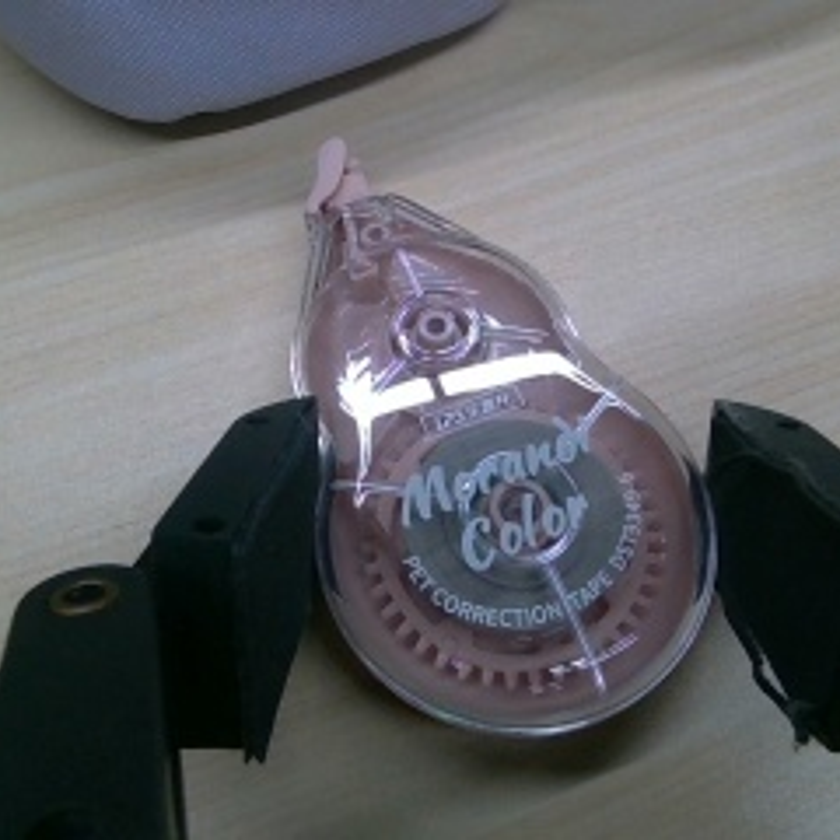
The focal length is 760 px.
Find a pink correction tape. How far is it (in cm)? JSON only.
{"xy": [516, 568], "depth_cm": 8.5}
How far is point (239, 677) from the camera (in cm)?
6.8
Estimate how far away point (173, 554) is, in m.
0.067
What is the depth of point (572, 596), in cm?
8.4
